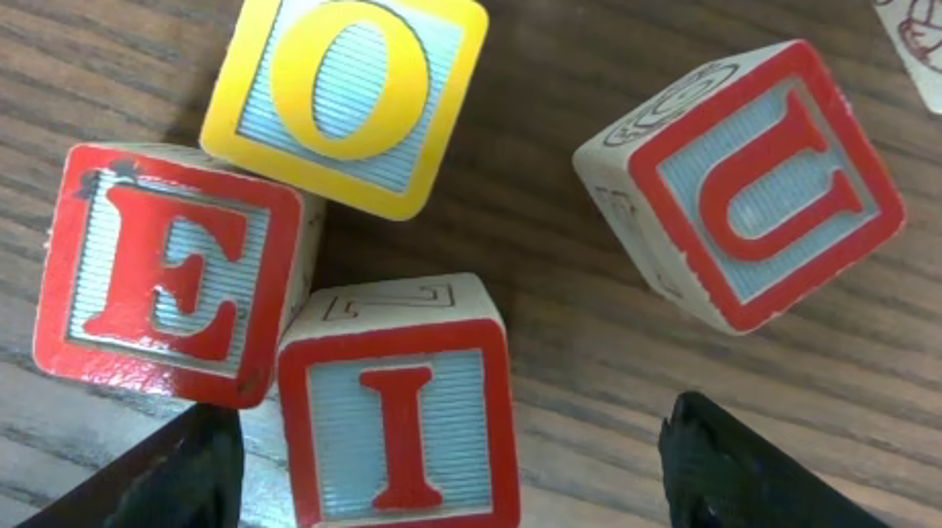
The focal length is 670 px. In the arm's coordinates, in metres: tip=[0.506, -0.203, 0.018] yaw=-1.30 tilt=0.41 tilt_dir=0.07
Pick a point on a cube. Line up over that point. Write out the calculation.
Cube: at (394, 367)
Spot straight below the gripper: (440, 432)
Error right in the picture ≈ -0.006 m
Error up in the picture ≈ 0.011 m
Picture right, in the arm's axes = (cos(yaw), sin(yaw)) = (cos(-1.30), sin(-1.30)) = (0.267, -0.964)
Picture up, in the arm's axes = (-sin(yaw), cos(yaw)) = (0.964, 0.267)
Move = error right × picture right + error up × picture up = -0.006 × (0.267, -0.964) + 0.011 × (0.964, 0.267) = (0.009, 0.009) m
New position = tip + move = (0.506, -0.203) + (0.009, 0.009) = (0.515, -0.194) m
Length of the move = √(0.009² + 0.009²) = 0.013 m
Lined up to begin with (within 0.02 m)? 0.013 < 0.02, so yes
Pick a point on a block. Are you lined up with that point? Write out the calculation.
Block: at (357, 39)
Spot straight below the gripper: (440, 432)
Error right in the picture ≈ -0.011 m
Error up in the picture ≈ 0.053 m
Picture right, in the arm's axes = (cos(yaw), sin(yaw)) = (cos(-1.30), sin(-1.30)) = (0.267, -0.964)
Picture up, in the arm's axes = (-sin(yaw), cos(yaw)) = (0.964, 0.267)
Move = error right × picture right + error up × picture up = -0.011 × (0.267, -0.964) + 0.053 × (0.964, 0.267) = (0.048, 0.025) m
New position = tip + move = (0.506, -0.203) + (0.048, 0.025) = (0.554, -0.178) m
Length of the move = √(0.048² + 0.025²) = 0.054 m
Lined up (within 0.02 m)? 0.054 ≥ 0.02, so no
